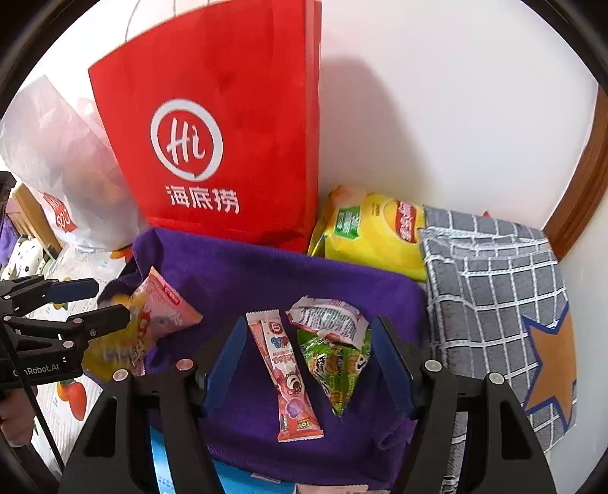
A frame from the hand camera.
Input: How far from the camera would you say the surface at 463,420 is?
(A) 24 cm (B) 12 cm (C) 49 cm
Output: B
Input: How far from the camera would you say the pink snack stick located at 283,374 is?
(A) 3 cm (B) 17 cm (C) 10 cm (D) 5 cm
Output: B
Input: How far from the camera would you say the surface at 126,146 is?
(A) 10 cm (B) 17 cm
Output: B
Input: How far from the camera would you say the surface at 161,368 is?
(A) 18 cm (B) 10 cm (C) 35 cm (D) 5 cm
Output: A
